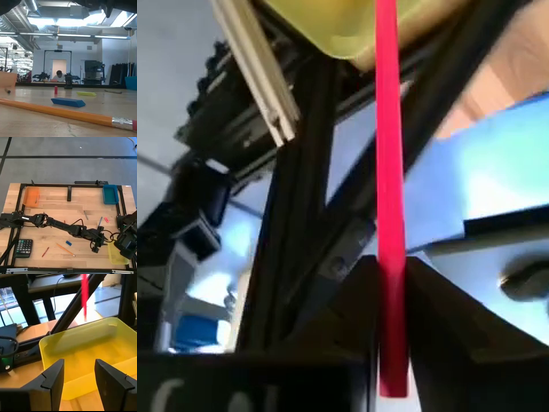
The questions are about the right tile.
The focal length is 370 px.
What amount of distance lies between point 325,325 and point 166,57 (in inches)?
59.13

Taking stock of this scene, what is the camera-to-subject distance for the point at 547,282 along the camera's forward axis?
52.2 cm

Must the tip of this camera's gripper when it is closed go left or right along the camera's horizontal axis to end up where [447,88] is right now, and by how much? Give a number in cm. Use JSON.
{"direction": "right", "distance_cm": 3.7}

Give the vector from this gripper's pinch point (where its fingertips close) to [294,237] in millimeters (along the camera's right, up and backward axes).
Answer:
(-44, -1, -115)

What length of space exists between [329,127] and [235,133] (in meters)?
0.190

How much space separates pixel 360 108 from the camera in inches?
14.17

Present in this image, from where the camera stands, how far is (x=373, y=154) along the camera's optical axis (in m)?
0.193

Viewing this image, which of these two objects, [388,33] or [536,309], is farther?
[536,309]

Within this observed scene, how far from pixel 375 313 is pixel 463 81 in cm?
14.9

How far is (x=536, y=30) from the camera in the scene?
0.974ft

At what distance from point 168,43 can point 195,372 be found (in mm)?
1480

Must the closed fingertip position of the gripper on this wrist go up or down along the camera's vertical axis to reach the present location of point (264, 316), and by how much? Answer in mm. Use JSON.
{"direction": "down", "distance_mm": 41}

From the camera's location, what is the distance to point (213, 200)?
18.20 inches

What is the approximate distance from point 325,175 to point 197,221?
231 mm

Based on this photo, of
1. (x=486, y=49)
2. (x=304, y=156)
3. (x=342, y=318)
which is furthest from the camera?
(x=304, y=156)

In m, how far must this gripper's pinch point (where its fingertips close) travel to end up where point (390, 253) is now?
0.014

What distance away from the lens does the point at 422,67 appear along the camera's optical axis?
0.626ft

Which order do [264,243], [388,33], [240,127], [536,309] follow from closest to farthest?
[388,33] < [264,243] < [240,127] < [536,309]

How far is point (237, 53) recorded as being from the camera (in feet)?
0.893

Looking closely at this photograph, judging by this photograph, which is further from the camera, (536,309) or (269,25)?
(536,309)

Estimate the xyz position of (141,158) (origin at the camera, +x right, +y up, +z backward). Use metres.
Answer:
(-0.972, 0.229, -1.824)

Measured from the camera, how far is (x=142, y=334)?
0.378 meters

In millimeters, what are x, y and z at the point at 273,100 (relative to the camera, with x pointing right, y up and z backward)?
(-50, 77, -272)

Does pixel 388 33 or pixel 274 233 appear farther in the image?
pixel 274 233

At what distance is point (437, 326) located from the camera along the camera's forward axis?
0.238 ft

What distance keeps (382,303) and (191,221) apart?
0.375m

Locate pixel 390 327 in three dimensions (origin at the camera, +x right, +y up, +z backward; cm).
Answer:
(1.2, -3.0, -9.1)
